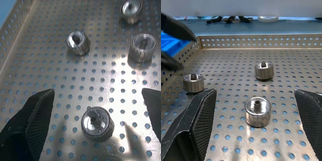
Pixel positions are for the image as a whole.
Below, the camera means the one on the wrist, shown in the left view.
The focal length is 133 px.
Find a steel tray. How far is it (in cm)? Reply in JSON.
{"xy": [77, 101], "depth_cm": 18.3}
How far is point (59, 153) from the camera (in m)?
0.16
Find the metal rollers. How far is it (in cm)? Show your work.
Position in the image: (97, 123)
Edge pixels: (87, 110), (107, 139)
Size in pixels = √((107 - 87)² + (139 - 110)²) = 35 px
Physical size ≈ 4.1 cm
Depth = focal length × physical size / size in pixels = 133 × 4.1 / 35 = 15.6 cm
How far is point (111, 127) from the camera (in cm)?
15.8
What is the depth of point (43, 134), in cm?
7.6
